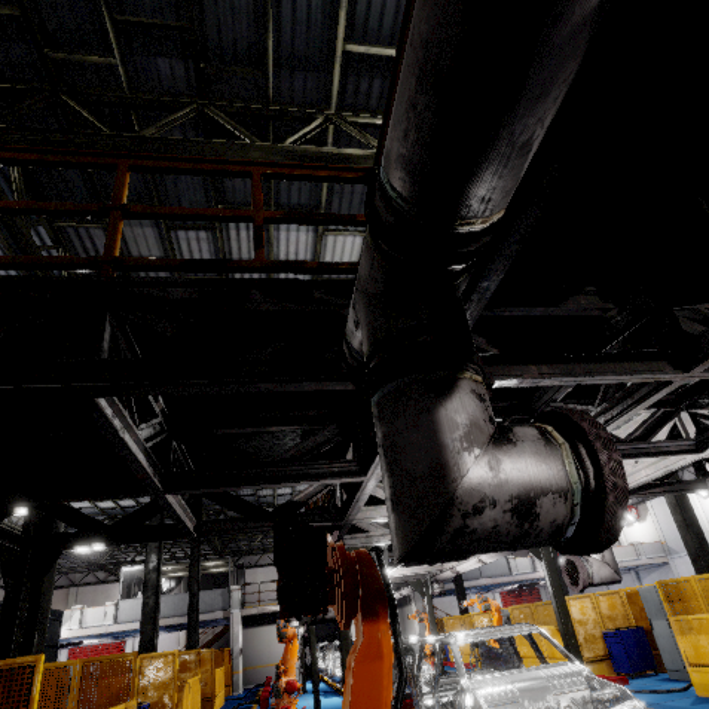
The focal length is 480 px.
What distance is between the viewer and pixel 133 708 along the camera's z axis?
777 centimetres

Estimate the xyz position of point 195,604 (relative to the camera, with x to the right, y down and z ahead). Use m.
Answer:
(-7.09, 11.27, 20.58)

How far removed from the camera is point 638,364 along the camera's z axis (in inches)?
135

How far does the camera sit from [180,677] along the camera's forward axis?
14507 millimetres

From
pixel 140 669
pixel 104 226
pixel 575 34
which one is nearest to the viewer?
pixel 575 34

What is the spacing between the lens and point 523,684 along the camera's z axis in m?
5.41

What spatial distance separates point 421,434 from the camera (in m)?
1.72

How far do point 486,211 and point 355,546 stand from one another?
7.53m

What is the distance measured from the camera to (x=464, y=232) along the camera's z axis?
1756 mm

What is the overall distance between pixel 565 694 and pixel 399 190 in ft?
21.1

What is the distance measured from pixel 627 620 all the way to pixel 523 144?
16772 millimetres

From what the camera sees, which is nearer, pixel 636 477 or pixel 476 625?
pixel 636 477

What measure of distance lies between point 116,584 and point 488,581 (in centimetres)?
2831

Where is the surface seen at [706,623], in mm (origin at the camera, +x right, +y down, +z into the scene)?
(7162, 5478, 9005)

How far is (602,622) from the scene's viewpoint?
13363mm

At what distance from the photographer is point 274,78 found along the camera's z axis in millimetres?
7175

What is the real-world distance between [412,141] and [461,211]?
27 centimetres

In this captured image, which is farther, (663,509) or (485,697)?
(663,509)

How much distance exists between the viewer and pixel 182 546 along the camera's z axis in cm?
3309

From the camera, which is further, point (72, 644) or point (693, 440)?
point (72, 644)

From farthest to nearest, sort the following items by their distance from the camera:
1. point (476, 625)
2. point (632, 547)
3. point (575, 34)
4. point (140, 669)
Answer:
1. point (632, 547)
2. point (476, 625)
3. point (140, 669)
4. point (575, 34)

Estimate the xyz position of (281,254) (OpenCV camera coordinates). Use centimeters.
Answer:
(-148, -200, 1010)

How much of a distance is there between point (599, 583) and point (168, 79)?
9.96m
